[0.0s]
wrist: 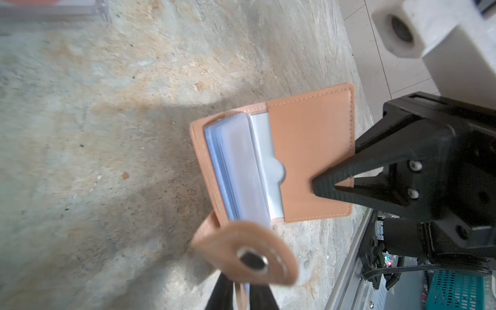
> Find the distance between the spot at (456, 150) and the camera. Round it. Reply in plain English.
It's 12 cm away.
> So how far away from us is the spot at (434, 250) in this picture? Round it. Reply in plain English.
Looks like 29 cm.
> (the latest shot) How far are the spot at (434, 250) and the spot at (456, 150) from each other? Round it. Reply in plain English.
I'd say 28 cm.
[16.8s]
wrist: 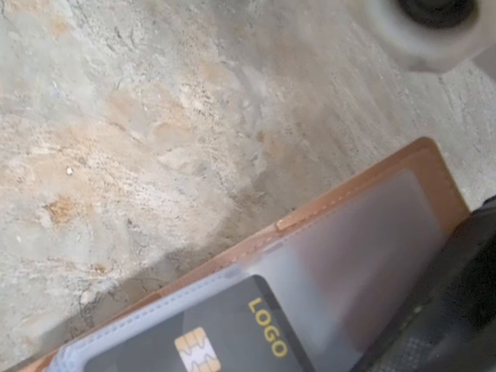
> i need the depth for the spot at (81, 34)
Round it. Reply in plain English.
The spot at (81, 34) sits about 13 cm away.
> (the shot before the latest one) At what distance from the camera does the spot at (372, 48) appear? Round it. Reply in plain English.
That's 55 cm.
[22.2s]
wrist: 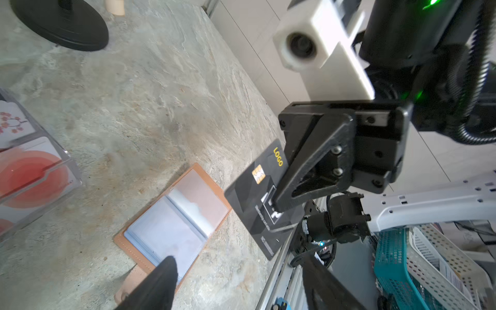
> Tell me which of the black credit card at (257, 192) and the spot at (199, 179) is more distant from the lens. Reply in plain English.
The spot at (199, 179), it's more distant.
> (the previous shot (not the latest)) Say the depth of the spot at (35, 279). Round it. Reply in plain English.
It's roughly 9 cm from the lens.
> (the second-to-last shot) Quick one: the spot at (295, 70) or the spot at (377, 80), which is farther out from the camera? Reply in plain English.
That would be the spot at (377, 80).
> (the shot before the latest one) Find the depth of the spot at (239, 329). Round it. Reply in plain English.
The spot at (239, 329) sits about 10 cm away.
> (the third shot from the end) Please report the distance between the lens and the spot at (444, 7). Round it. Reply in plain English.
Close to 10 cm.
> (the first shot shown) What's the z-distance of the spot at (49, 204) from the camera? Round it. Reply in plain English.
The spot at (49, 204) sits about 8 cm away.
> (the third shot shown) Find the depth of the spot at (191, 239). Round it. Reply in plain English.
About 27 cm from the camera.
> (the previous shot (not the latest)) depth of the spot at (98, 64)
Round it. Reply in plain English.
It's about 13 cm away.
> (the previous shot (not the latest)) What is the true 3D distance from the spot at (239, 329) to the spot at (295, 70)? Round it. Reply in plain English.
Looks like 12 cm.
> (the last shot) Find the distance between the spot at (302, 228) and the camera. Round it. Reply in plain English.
43 cm or so.
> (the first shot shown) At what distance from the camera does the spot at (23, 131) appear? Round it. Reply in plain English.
Its depth is about 8 cm.
